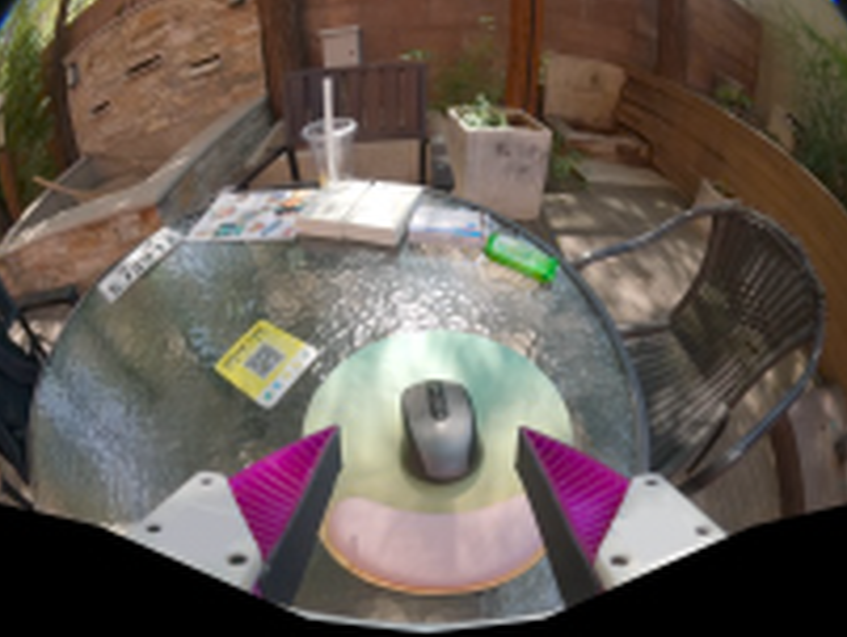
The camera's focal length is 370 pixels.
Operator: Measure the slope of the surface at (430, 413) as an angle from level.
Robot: 14 deg
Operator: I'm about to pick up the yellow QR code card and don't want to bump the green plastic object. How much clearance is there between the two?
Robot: 24 cm
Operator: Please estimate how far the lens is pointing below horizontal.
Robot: 47 deg
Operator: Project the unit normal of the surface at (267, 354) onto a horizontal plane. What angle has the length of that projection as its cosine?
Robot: 90 deg
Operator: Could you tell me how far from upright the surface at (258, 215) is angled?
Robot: 89 deg
